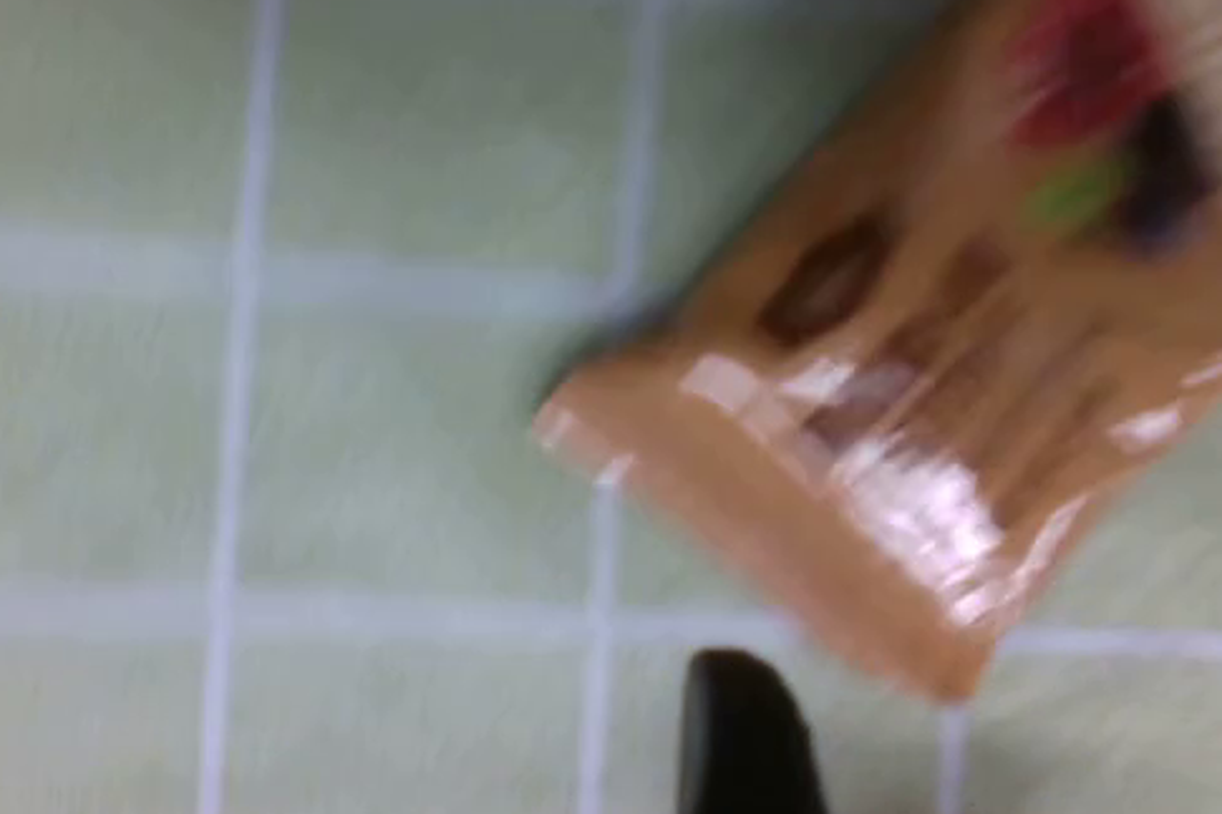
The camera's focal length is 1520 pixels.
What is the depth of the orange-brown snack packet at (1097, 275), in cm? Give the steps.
Physical size ≈ 5.6 cm
Edge pixels: (892, 71), (1219, 396)
Size in pixels = √((1219 − 892)² + (396 − 71)²) = 461 px
Depth = focal length × physical size / size in pixels = 1520 × 5.6 / 461 = 18.5 cm
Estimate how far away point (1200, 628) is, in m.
0.21
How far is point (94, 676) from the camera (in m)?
0.19
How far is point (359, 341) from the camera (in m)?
0.19
